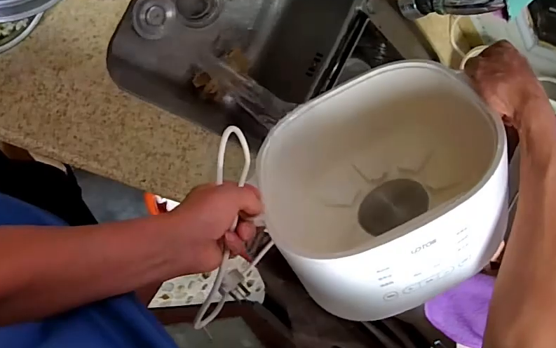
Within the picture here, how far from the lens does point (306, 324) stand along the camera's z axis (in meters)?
0.90

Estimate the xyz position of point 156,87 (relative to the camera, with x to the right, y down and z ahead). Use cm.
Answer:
(-21.5, -15.6, 74.4)

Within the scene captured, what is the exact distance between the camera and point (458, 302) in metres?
0.73

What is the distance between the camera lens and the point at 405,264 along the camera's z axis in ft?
1.22

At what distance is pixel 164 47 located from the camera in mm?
727

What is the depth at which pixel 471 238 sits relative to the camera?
1.220 feet

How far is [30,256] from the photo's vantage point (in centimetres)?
26.9

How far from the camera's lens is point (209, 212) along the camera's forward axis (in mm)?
377

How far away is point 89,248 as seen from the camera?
0.30 m

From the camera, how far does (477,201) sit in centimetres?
35.4
